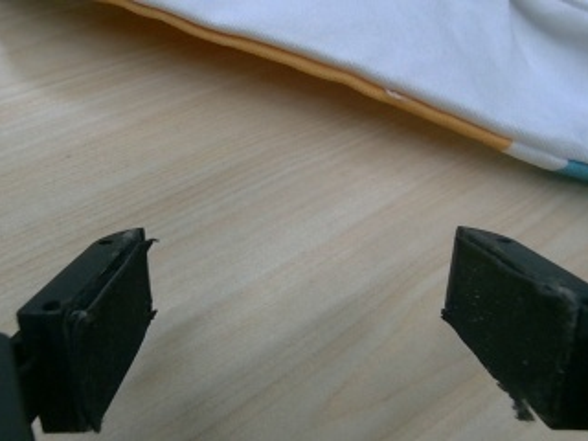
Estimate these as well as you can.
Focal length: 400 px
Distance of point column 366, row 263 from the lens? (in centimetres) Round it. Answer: Its depth is about 14 centimetres.
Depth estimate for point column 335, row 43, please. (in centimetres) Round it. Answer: It's 16 centimetres away.
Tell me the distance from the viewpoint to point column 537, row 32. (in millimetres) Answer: Close to 205 millimetres.
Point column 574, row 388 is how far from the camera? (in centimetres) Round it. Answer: Depth: 7 centimetres.
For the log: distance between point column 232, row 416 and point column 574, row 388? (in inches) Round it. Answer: roughly 3 inches
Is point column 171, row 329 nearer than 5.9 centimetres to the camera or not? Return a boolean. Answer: False
